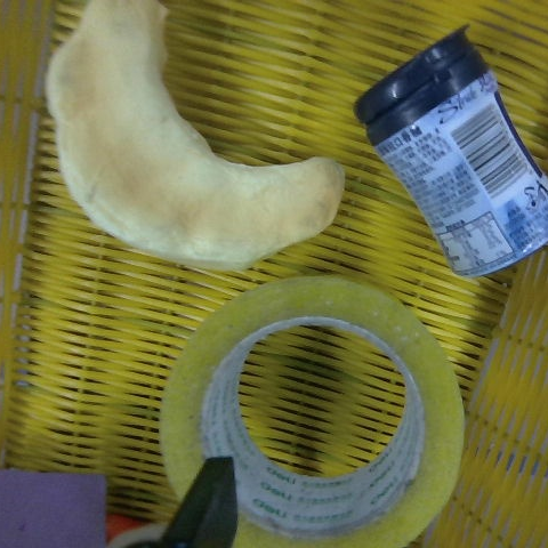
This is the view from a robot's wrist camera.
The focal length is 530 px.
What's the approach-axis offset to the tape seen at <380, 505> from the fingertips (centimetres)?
3 cm
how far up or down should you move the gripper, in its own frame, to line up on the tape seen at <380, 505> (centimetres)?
3 cm down
